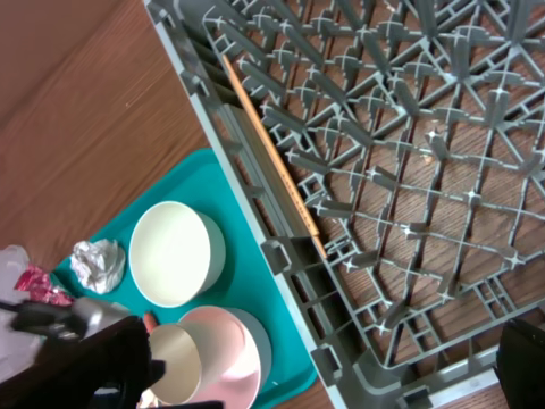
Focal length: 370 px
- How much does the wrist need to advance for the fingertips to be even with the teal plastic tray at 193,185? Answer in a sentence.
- The fingertips would draw even with the teal plastic tray at 193,185 after a forward move of 36.1 centimetres.
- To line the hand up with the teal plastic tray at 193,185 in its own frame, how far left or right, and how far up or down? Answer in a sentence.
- To line the gripper up with the teal plastic tray at 193,185 in its own frame, it should move 16.6 centimetres left and 10.3 centimetres down.
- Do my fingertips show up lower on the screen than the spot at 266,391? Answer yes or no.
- No.
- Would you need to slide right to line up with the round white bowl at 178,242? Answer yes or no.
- No
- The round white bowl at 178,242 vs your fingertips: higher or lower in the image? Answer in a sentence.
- In the image, the round white bowl at 178,242 appears higher than the fingertips.
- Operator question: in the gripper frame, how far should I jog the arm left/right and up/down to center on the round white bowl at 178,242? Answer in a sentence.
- Aligning the claw with the round white bowl at 178,242 in the tool frame takes 16.8 centimetres left and 14.7 centimetres down.
